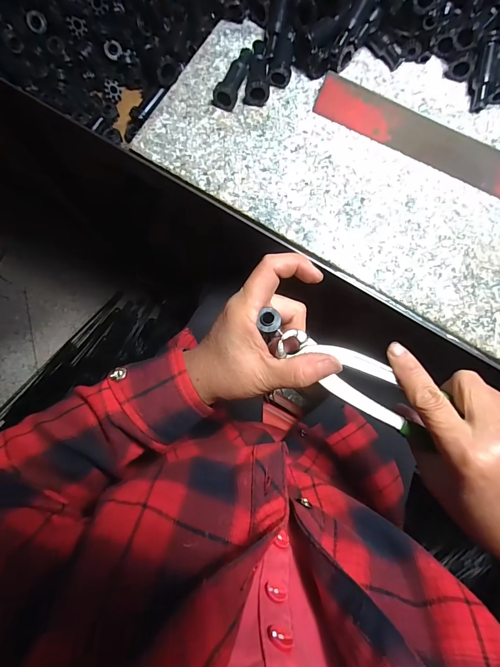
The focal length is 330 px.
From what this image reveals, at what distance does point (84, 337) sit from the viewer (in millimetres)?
1102

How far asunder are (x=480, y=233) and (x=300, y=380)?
0.271 metres

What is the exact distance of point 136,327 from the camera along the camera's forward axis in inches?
42.76

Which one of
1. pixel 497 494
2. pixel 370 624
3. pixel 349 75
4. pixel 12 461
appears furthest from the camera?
pixel 349 75

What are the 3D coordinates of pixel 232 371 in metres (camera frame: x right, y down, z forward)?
(-0.012, 0.027, 0.232)

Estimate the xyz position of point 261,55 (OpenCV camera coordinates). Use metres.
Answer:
(0.012, -0.289, 0.345)

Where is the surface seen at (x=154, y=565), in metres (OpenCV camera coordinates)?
(-0.049, 0.119, 0.169)

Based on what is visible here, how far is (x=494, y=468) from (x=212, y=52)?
0.451 metres

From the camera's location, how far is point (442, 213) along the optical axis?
13.36 inches

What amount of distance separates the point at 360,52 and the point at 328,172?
153 mm

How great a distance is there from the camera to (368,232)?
1.089 ft

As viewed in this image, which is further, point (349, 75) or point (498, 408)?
point (349, 75)

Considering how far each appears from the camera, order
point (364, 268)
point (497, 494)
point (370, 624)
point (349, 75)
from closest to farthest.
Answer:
point (370, 624), point (497, 494), point (364, 268), point (349, 75)

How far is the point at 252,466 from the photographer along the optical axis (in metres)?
0.257

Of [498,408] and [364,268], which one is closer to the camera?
[498,408]

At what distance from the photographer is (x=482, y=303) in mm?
327

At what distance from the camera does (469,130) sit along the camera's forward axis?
35.6cm

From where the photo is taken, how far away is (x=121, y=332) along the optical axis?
1.110m

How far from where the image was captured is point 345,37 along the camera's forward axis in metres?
0.326

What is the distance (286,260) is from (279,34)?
282 mm

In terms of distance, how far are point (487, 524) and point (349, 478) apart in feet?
0.909

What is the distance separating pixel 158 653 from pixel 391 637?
0.105 metres
